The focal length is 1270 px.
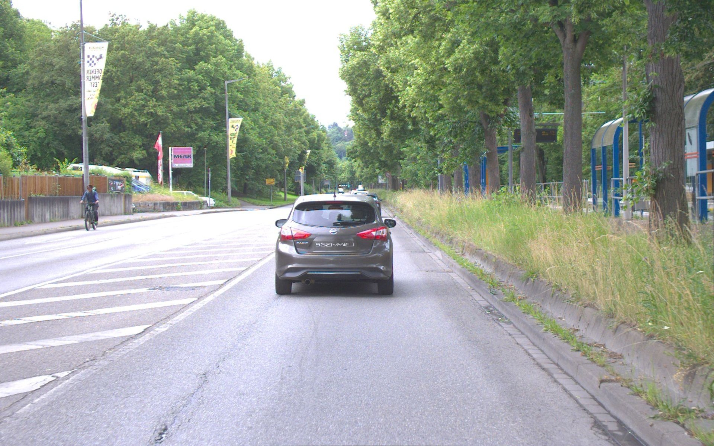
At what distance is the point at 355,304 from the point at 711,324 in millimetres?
9068

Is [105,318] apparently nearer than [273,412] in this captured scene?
No

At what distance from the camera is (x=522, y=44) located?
29.3m

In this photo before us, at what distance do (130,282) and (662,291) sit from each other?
1276cm

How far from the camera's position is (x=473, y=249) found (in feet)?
94.5

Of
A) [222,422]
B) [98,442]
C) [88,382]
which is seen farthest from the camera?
[88,382]

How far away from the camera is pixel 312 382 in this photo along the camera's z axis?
10043 millimetres

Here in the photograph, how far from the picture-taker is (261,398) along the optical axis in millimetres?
9407

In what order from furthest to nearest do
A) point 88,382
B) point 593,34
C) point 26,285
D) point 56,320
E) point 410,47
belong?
point 410,47 > point 593,34 > point 26,285 > point 56,320 > point 88,382

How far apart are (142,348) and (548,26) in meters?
17.8

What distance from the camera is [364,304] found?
57.0 ft

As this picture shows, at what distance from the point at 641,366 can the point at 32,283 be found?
12.8 meters

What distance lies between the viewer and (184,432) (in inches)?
312

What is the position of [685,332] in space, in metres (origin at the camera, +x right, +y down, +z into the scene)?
(2.43, 0.83, 9.35)

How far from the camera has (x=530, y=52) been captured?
94.9 feet

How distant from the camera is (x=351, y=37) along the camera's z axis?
5243 cm

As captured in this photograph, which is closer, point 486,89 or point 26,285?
point 26,285

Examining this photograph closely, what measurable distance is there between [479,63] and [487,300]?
1384cm

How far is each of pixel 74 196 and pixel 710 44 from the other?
4805cm

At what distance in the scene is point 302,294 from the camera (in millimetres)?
19164

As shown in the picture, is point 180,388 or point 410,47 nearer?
point 180,388

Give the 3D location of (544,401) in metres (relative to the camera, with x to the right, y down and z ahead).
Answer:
(1.41, 1.35, 9.46)

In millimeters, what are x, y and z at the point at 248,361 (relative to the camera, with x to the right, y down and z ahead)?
(-942, 1260, 11292)
